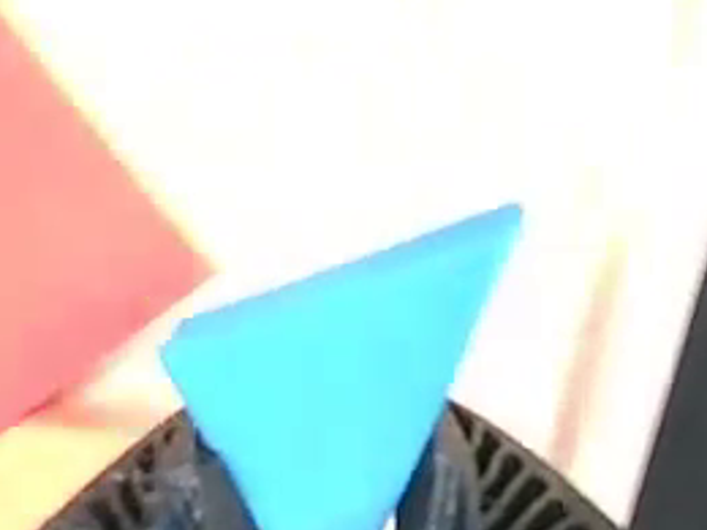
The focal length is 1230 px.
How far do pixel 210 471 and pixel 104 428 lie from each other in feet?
0.203

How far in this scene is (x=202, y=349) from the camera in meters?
0.112

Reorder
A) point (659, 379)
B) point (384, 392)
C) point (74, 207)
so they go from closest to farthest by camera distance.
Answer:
point (384, 392), point (74, 207), point (659, 379)

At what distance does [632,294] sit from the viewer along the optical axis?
176 millimetres

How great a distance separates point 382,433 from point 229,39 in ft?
0.198

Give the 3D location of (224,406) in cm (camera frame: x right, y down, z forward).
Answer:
(-1.2, 1.3, 11.5)

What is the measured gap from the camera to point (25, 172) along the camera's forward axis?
15.5 cm

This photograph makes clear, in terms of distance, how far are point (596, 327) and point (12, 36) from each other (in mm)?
90

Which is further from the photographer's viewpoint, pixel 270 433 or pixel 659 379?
pixel 659 379

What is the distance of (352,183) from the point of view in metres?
0.165

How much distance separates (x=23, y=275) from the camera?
161 millimetres

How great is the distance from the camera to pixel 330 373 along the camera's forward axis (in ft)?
0.373

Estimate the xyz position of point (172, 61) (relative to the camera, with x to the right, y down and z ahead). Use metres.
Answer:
(-0.022, -0.025, 0.153)

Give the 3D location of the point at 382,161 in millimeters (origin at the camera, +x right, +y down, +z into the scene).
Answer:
(4, -14, 164)

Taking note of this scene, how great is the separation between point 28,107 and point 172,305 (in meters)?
0.032

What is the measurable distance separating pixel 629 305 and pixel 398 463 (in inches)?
2.76

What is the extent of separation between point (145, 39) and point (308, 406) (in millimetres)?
59

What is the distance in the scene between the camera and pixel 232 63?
155mm

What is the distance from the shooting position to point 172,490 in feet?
0.359

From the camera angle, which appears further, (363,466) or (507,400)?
(507,400)

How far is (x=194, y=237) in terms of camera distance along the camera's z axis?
0.537ft

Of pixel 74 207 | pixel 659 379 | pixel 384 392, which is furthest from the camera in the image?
pixel 659 379
